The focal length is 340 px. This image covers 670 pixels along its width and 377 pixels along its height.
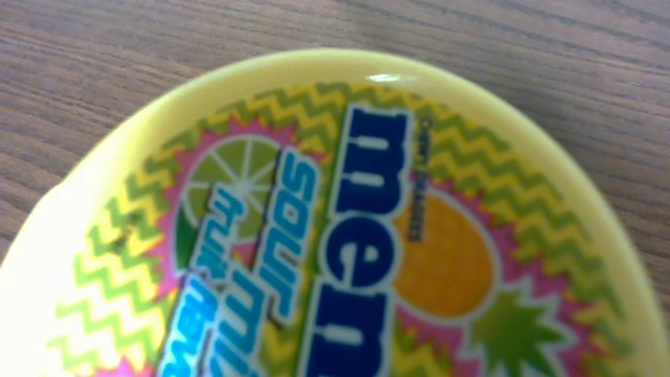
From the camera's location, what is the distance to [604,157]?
12.5 centimetres

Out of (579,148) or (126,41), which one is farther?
(126,41)

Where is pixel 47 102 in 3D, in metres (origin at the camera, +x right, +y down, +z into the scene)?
(-0.128, -0.038, 0.148)

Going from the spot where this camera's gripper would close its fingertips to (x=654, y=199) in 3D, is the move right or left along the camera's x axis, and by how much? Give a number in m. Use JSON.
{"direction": "right", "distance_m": 0.112}

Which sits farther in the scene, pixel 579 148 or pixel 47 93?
pixel 47 93

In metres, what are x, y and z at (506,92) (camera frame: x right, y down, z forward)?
(0.068, -0.039, 0.138)

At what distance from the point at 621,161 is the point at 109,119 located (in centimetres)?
20.3

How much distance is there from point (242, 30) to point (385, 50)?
67 mm

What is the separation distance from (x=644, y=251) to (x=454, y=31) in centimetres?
11.1

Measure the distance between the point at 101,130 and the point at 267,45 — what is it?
0.08 m

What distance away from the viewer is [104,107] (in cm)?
14.5

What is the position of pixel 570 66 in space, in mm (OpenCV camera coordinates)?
(97, -51, 141)

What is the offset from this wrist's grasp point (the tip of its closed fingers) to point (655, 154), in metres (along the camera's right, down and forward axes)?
(0.119, -0.046, 0.029)

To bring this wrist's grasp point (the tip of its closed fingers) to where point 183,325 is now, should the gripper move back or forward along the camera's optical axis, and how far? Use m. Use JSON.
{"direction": "back", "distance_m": 0.034}

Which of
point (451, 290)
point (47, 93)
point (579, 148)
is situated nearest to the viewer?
point (451, 290)

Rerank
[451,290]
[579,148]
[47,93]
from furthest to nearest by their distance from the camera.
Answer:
[47,93]
[579,148]
[451,290]

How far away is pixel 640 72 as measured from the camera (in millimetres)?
138

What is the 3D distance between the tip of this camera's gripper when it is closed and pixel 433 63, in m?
0.11

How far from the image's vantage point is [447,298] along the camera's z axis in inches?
2.42

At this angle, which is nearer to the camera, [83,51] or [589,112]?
[589,112]

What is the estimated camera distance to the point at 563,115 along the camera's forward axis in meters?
0.13

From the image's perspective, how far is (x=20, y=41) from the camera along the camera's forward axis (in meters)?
0.16

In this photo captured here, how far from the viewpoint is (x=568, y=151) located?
0.13m

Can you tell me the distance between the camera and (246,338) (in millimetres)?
59

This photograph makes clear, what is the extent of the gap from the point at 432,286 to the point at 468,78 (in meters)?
0.11

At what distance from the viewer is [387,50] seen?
0.487 ft

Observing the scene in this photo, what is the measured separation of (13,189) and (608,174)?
0.23 meters
